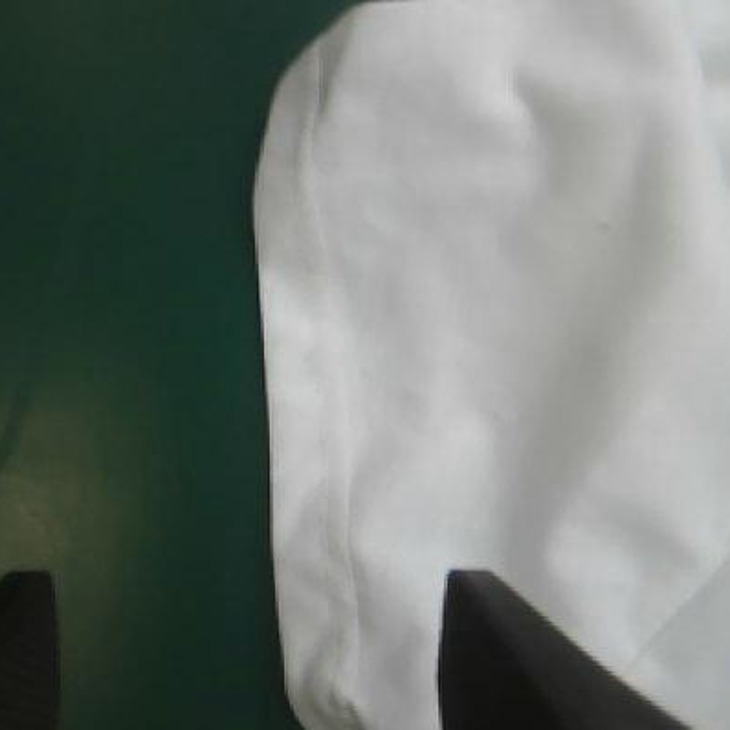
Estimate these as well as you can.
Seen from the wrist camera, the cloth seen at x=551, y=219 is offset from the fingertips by 7.8 centimeters to the right.
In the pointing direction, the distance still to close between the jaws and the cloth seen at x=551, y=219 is 13.6 centimeters.
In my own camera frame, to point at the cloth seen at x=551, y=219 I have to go up.
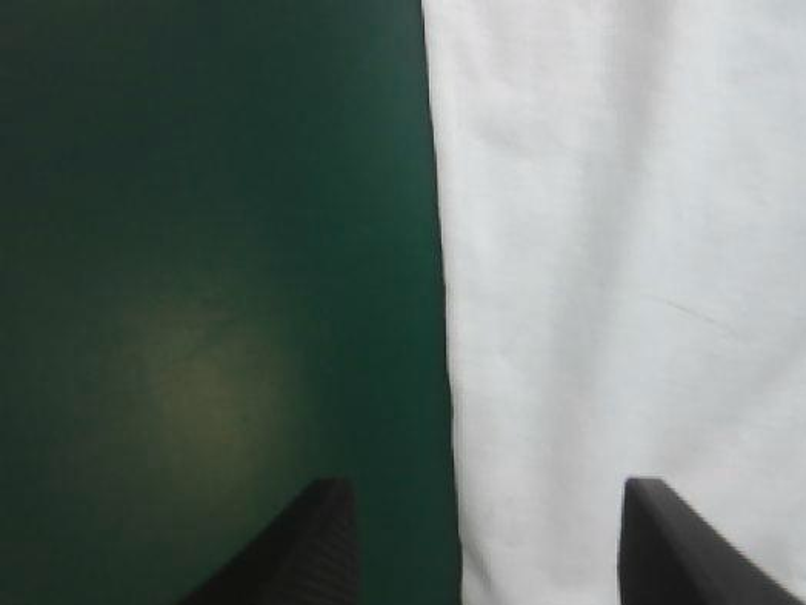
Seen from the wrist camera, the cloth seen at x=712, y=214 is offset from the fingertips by 6.9 centimeters to the right.
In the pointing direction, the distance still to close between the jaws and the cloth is 13.0 centimeters.
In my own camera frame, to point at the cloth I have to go up.
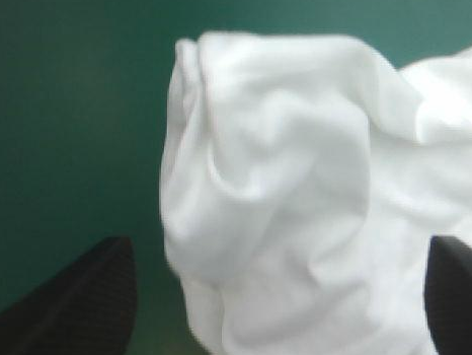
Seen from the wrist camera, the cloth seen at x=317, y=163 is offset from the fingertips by 1.7 centimeters to the right.
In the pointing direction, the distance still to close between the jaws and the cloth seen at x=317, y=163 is 10.6 centimeters.
